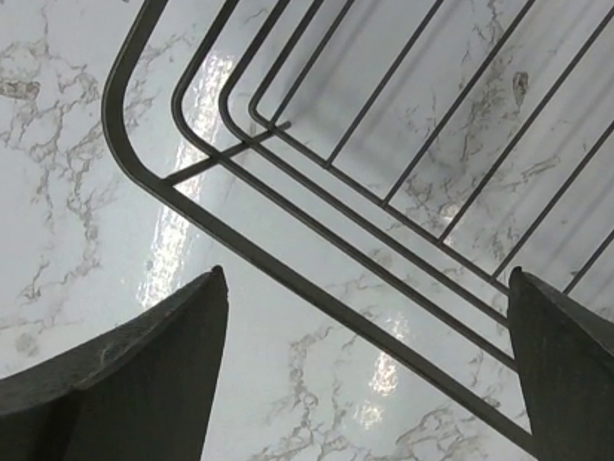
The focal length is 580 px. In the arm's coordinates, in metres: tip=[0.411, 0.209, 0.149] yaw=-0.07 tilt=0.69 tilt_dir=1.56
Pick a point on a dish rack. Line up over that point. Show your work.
Dish rack: at (439, 231)
Going straight down, the gripper lands at: (383, 201)
Gap right in the picture ≈ 0.026 m
Gap up in the picture ≈ -0.016 m
Picture right, in the arm's axes = (cos(yaw), sin(yaw)) = (cos(-0.07), sin(-0.07)) = (0.998, -0.070)
Picture up, in the arm's axes = (-sin(yaw), cos(yaw)) = (0.070, 0.998)
Move = gap right × picture right + gap up × picture up = 0.026 × (0.998, -0.070) + (-0.016) × (0.070, 0.998) = (0.025, -0.018) m
Target = tip + move = (0.411, 0.209) + (0.025, -0.018) = (0.436, 0.191) m
Length of the move = √(0.025² + (-0.018)²) = 0.031 m
Lined up before moving (within 0.02 m)? 0.031 ≥ 0.02, so no
